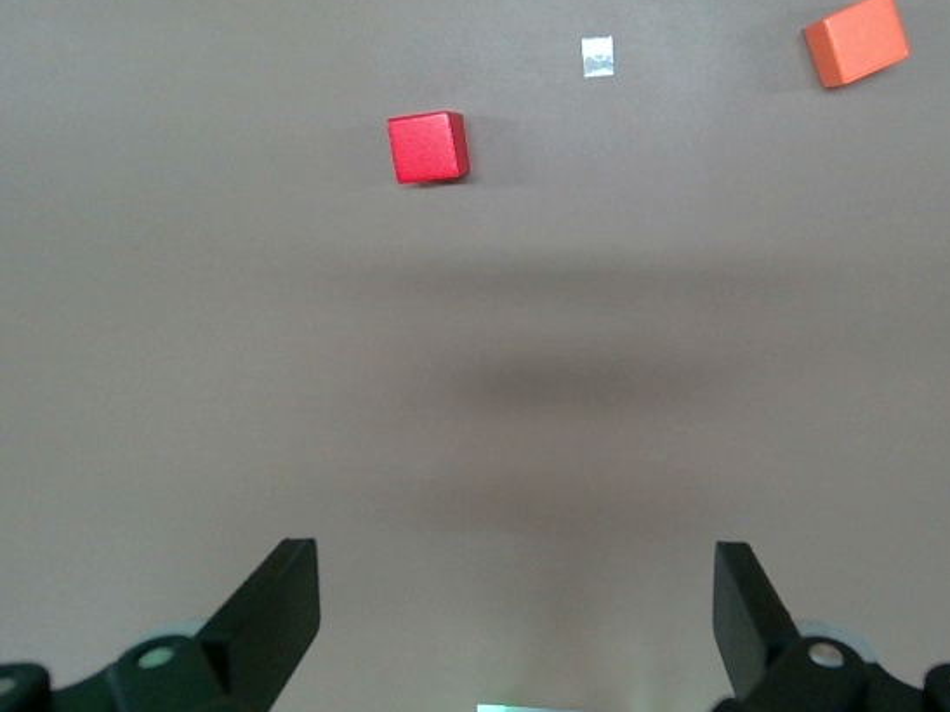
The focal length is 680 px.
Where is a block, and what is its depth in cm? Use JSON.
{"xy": [855, 42], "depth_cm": 48.6}
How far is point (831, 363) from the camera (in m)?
0.59
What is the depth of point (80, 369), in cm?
63.1
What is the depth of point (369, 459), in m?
0.64
